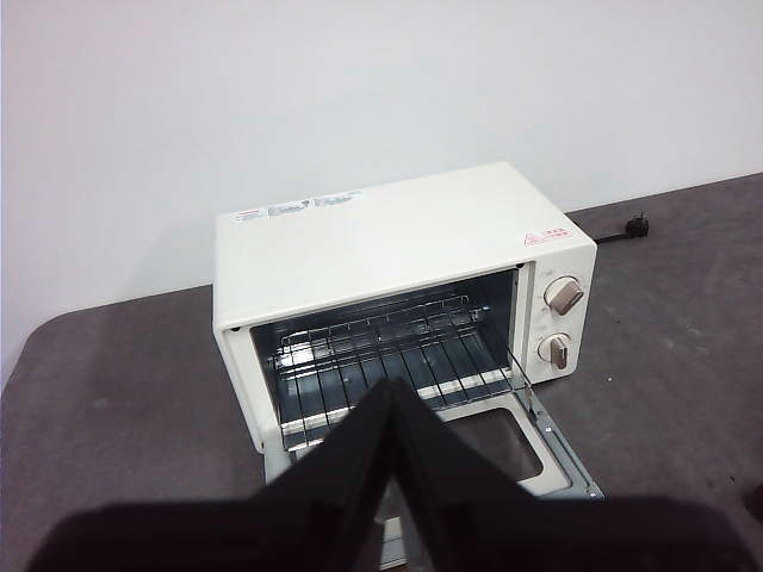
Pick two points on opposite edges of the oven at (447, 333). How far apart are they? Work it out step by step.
Actual size ~ 36.6 cm
Edges: (216, 339), (582, 330)
Apparent size = sqrt((582 - 216)**2 + (339 - 330)**2) = 366 px
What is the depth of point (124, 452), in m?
0.615
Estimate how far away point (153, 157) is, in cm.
73.8
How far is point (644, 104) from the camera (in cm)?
87.0
